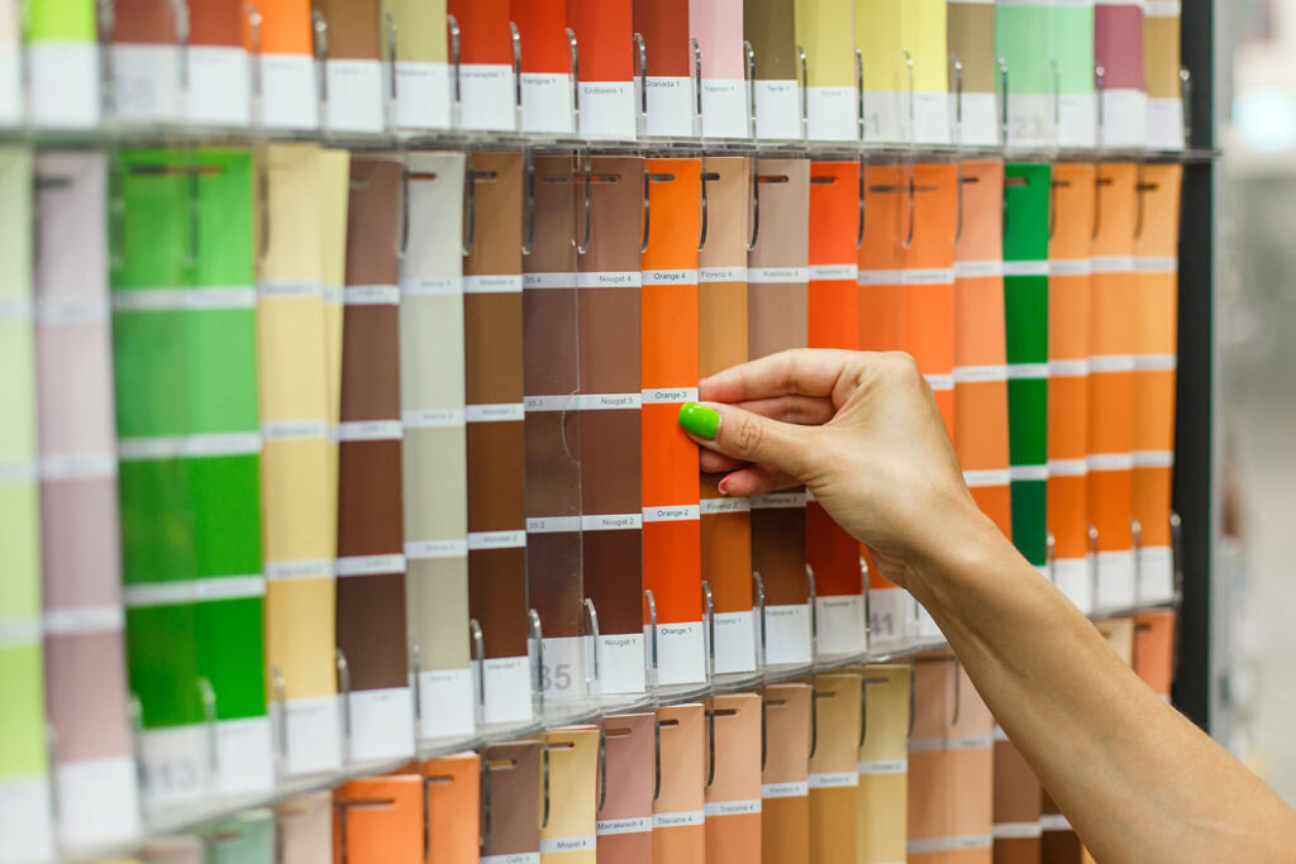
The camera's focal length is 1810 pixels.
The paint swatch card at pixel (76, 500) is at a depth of 20.8in.
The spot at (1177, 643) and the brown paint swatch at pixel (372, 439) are 16.2in apart.
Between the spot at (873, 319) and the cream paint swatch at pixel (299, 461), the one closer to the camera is the cream paint swatch at pixel (299, 461).
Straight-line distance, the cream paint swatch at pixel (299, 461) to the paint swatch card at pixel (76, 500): 3.1in.
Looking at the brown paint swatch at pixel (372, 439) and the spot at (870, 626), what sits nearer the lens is the brown paint swatch at pixel (372, 439).
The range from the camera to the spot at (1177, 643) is 32.3in.
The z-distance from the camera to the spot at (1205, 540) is 31.7in.
